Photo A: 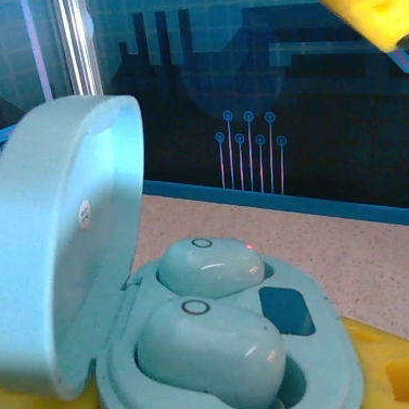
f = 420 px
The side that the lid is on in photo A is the left.
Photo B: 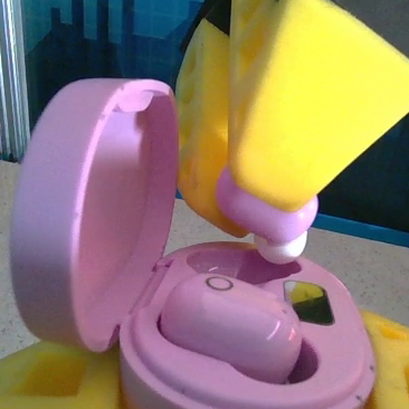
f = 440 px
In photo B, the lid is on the left.
